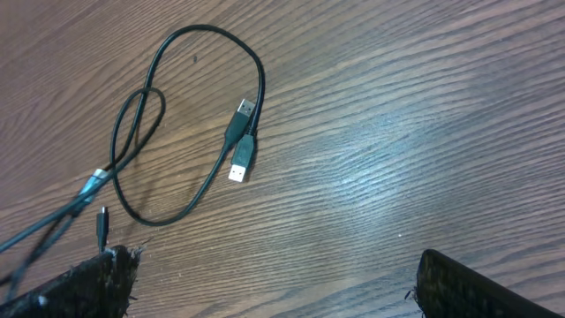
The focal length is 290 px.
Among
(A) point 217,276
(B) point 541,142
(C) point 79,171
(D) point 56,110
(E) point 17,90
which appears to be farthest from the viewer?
(E) point 17,90

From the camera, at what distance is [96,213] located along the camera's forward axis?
0.311m

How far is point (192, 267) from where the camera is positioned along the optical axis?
0.854 ft

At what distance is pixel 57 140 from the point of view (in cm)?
35.1

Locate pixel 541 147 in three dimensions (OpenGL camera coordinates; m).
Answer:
(0.169, 0.007, -0.183)

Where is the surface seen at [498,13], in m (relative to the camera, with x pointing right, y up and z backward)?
(0.155, 0.102, -0.201)

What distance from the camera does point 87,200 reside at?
1.046ft

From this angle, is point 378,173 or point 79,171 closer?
point 378,173

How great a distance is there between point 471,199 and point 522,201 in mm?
28

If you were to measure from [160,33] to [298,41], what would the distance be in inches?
6.47

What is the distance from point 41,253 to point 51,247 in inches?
0.68

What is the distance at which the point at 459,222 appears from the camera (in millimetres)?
193

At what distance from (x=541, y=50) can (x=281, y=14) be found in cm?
19.8

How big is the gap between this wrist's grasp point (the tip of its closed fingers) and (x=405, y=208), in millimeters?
143

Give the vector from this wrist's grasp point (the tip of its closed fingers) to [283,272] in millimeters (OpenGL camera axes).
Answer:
(3, -58, -136)

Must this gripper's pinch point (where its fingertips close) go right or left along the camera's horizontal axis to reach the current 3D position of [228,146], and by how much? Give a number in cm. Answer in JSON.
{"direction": "left", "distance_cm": 4.6}

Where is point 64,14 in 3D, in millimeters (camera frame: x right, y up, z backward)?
(-291, 193, -382)

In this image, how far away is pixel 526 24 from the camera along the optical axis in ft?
0.639

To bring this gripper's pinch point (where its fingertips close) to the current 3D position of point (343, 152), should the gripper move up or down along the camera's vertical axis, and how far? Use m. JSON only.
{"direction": "up", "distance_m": 0.039}

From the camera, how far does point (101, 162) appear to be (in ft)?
1.046

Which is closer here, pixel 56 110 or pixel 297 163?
pixel 297 163

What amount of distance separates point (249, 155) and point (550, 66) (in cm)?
22.0

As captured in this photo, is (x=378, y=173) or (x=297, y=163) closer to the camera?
(x=378, y=173)

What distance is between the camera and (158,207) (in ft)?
0.929

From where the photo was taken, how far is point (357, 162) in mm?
222

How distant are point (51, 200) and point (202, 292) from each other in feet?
0.765

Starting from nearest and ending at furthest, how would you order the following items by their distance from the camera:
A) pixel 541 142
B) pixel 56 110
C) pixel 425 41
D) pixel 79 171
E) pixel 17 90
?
1. pixel 541 142
2. pixel 425 41
3. pixel 79 171
4. pixel 56 110
5. pixel 17 90
